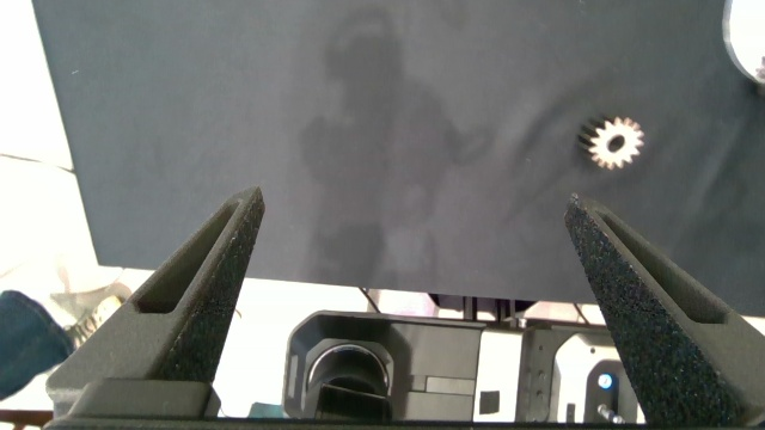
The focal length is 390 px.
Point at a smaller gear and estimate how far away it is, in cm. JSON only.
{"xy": [612, 137], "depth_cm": 32.4}
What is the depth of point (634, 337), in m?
0.09
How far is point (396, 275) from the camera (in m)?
0.40
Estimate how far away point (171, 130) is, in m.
0.33
